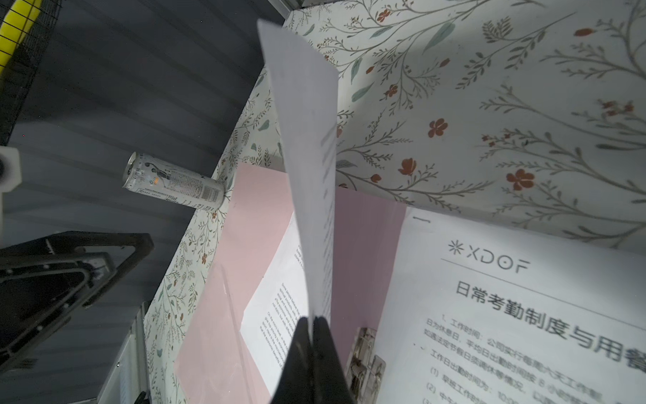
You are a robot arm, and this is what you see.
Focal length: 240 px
**Question:** I want to know how far the spot at pixel [29, 206] is from the spot at pixel [166, 254].
[A] 16.6 centimetres [B] 24.2 centimetres
**Answer:** B

**Question:** Estimate the distance between the camera and the spot at pixel [390, 386].
[A] 8.9 centimetres [B] 18.6 centimetres
**Answer:** B

**Question:** I'd like the distance from the camera to the spot at pixel [166, 254].
[A] 56.4 centimetres [B] 28.5 centimetres [C] 111.8 centimetres [D] 221.4 centimetres
**Answer:** A

**Question:** Which one's further back, the spot at pixel [29, 206] or the spot at pixel [493, 206]?
[A] the spot at pixel [29, 206] [B] the spot at pixel [493, 206]
**Answer:** A

**Question:** Determine the distance from the spot at pixel [390, 386] to the spot at pixel [472, 76].
[A] 24.3 centimetres [B] 46.1 centimetres
**Answer:** A

**Question:** How far do you reckon the spot at pixel [243, 148] is from the spot at pixel [493, 206]?
[A] 123.2 centimetres [B] 39.1 centimetres [C] 69.4 centimetres [D] 22.1 centimetres
**Answer:** B

**Question:** which of the spot at pixel [472, 76] and the spot at pixel [243, 148] does the camera see from farther away
[A] the spot at pixel [243, 148] [B] the spot at pixel [472, 76]
**Answer:** A

